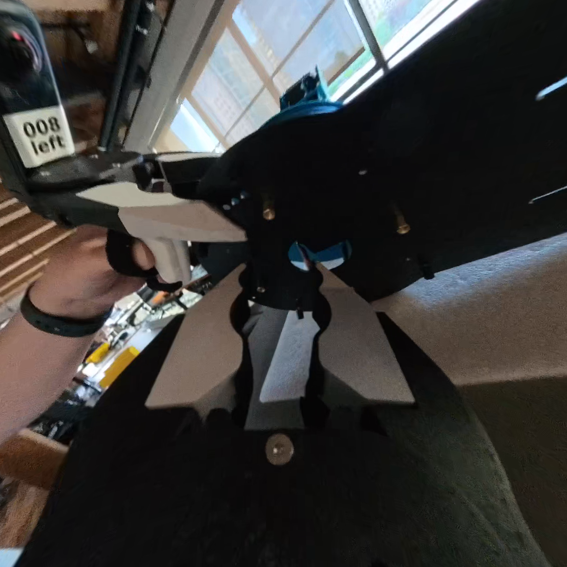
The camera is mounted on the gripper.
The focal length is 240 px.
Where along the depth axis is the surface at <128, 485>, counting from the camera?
Roughly 0.05 m
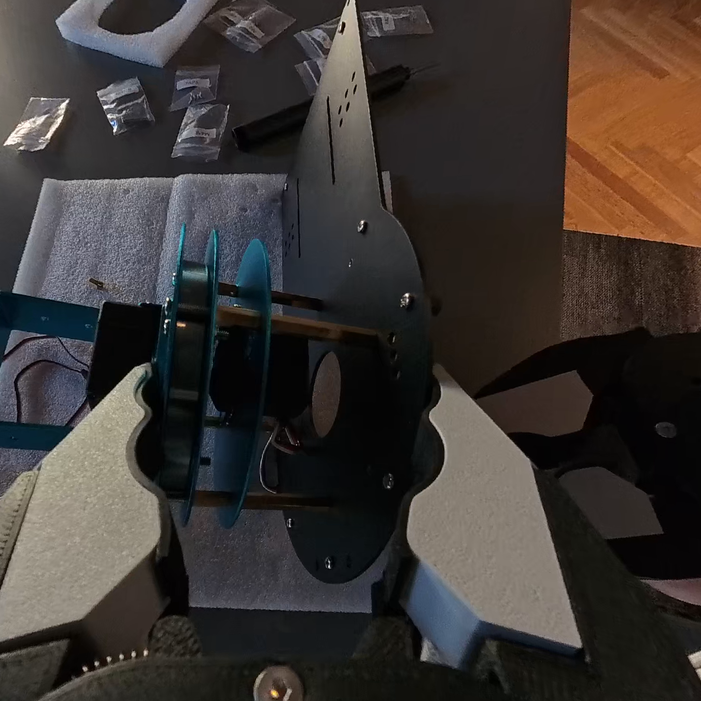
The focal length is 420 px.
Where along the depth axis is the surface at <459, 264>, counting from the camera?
Roughly 0.32 m
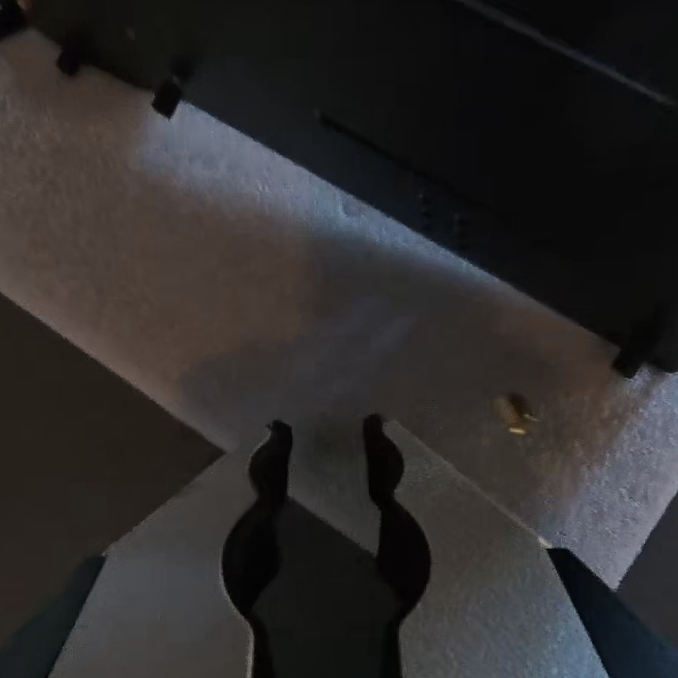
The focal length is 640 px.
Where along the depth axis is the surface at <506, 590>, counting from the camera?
Roughly 0.08 m
